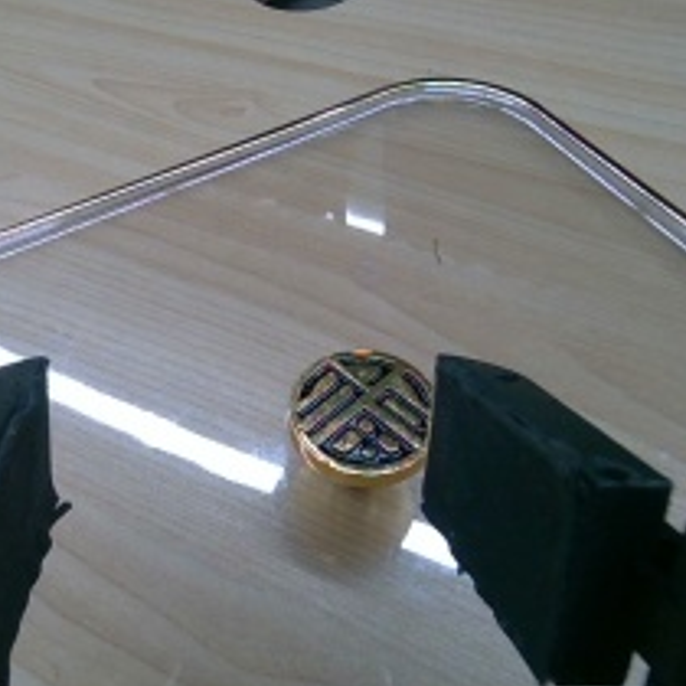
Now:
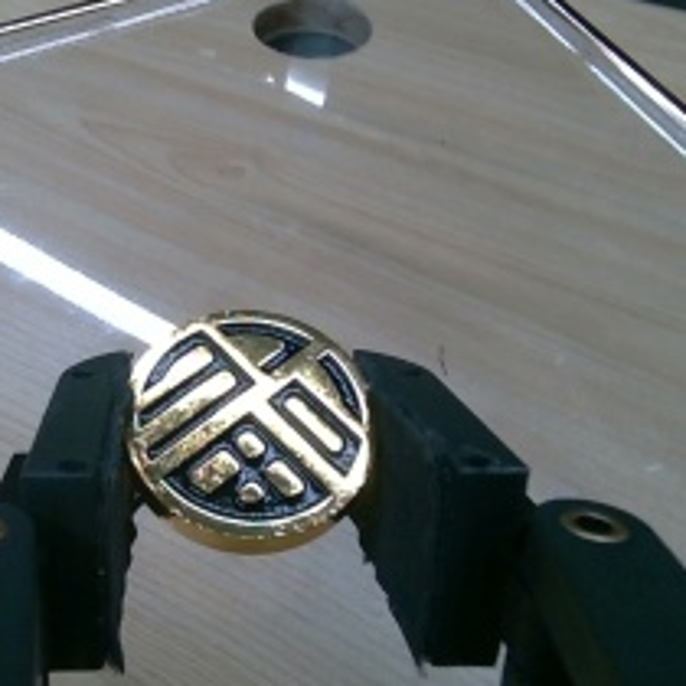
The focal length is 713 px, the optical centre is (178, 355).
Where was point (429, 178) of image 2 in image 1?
[417, 102]
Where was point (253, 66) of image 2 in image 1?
[249, 21]
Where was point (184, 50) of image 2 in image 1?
[184, 13]
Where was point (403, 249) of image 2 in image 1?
[395, 164]
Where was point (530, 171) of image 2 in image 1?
[513, 90]
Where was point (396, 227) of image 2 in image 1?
[388, 146]
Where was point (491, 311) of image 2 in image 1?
[480, 210]
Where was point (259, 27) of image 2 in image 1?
out of view
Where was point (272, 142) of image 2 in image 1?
[269, 84]
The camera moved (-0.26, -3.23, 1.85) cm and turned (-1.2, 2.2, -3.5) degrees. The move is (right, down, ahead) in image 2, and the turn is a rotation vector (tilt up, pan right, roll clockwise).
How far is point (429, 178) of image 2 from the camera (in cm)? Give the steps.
Match in image 1: (417, 102)
Lens distortion: small
Corrected for the turn = (417, 102) rotated by (1.2, -2.2, 3.5) degrees = (404, 103)
Parallax in y = 103 - 178 = -75 px
Pixels from centre = 103 - 355 = -252 px
Depth = (focal length * move down - pixels from centre * move ahead) / parallax = (713 * (-3.23) - (-252) * 1.85) / (-75) = (-2302.99 - (-466.2)) / (-75) = -1836.79 / (-75) = 24.5 cm
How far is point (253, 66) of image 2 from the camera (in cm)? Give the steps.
Match in image 1: (249, 21)
Lens distortion: small
Corrected for the turn = (249, 21) rotated by (1.2, -2.2, 3.5) degrees = (243, 8)
Parallax in y = 8 - 66 = -58 px
Pixels from centre = 8 - 355 = -347 px
Depth = (focal length * move down - pixels from centre * move ahead) / parallax = (713 * (-3.23) - (-347) * 1.85) / (-58) = (-2302.99 - (-641.95)) / (-58) = -1661.04 / (-58) = 28.6 cm
